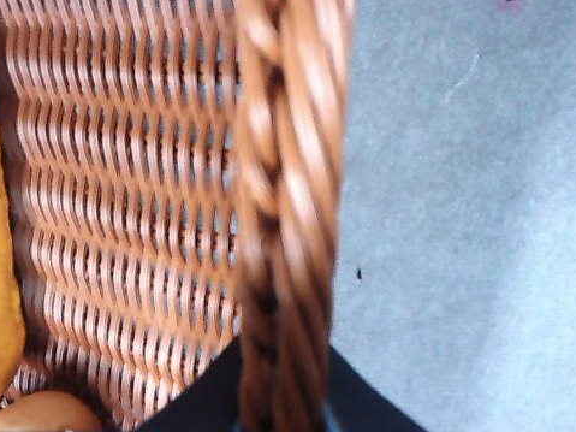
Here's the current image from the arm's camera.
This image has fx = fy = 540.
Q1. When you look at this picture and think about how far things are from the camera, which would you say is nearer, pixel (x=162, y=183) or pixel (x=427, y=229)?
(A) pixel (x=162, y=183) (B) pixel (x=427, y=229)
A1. (A) pixel (x=162, y=183)

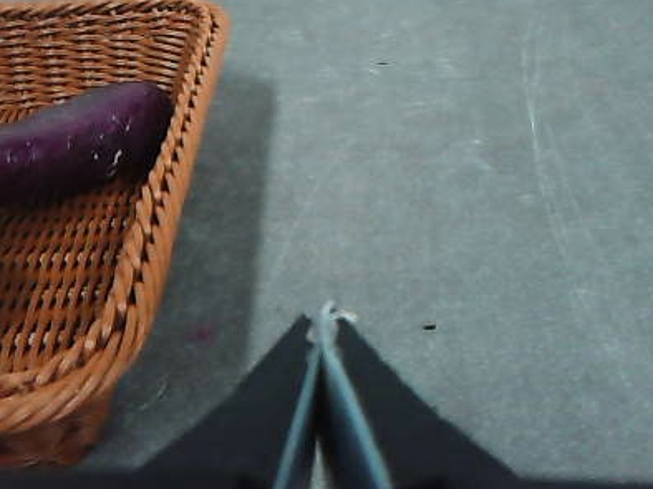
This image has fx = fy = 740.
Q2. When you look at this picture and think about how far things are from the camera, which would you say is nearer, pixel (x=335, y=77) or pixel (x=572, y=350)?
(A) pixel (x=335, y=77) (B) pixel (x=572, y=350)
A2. (B) pixel (x=572, y=350)

